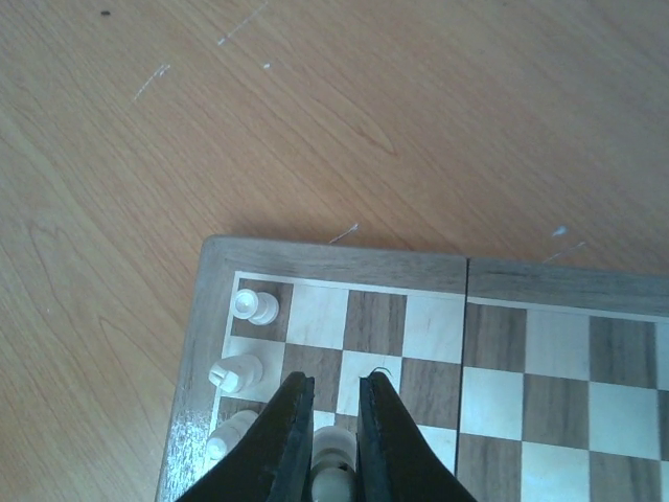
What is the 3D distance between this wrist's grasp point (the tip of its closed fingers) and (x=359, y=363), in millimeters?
112

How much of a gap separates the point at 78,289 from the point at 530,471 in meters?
0.271

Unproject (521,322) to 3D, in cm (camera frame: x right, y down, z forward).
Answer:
(9.1, 3.5, 19.9)

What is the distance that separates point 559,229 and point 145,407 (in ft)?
0.849

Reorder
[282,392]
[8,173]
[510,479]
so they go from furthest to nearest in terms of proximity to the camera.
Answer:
[8,173] > [510,479] > [282,392]

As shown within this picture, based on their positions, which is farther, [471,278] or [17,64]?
[17,64]

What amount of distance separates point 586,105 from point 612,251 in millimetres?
91

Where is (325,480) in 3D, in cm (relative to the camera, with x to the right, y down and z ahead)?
(-0.2, 4.5, 7.9)

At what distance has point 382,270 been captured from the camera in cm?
21.2

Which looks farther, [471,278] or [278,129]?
[278,129]

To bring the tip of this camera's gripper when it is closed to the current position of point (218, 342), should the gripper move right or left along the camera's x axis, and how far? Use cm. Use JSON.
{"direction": "left", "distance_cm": 6.2}

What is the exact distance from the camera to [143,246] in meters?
0.257

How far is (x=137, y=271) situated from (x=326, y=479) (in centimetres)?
21.5

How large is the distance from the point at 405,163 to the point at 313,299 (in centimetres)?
10.2

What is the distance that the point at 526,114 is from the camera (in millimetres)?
248

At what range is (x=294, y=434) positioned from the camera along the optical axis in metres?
0.066

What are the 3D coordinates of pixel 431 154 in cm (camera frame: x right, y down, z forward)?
(5.9, -5.8, 24.9)

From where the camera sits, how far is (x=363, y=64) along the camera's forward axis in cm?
26.8

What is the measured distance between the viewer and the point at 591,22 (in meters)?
0.256

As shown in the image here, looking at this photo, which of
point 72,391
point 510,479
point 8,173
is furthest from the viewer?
point 8,173

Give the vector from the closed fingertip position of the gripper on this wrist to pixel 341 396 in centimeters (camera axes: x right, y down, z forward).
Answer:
(0.2, 3.8, 10.6)

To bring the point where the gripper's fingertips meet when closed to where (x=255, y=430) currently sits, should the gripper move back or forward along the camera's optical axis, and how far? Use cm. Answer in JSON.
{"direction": "back", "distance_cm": 3.0}

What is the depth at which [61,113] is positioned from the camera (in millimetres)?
285

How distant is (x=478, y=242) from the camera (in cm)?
23.5

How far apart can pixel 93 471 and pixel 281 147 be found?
0.220 m

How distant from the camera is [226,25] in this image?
286mm

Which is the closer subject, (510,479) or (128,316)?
(510,479)
